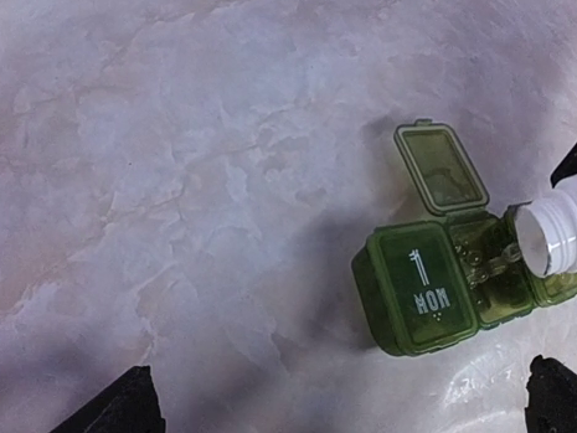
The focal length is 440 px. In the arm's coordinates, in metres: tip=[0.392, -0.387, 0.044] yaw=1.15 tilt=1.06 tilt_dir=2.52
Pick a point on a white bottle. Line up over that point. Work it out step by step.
White bottle: pixel (568, 230)
Spot straight below the gripper: (305, 400)
Offset right in the picture ≈ 0.065 m
Offset up in the picture ≈ 0.040 m
Picture right, in the arm's axes = (cos(yaw), sin(yaw)) = (cos(1.15), sin(1.15)) = (0.408, 0.913)
Picture up, in the arm's axes = (-sin(yaw), cos(yaw)) = (-0.913, 0.408)
Move = offset right * picture right + offset up * picture up = 0.065 * (0.408, 0.913) + 0.040 * (-0.913, 0.408) = (-0.010, 0.076) m
New position = tip + move = (0.392, -0.387) + (-0.010, 0.076) = (0.382, -0.311) m
Distance to move = sqrt((-0.010)^2 + 0.076^2) = 0.077 m
Lined up already (within 0.02 m)? 0.077 >= 0.02, so no
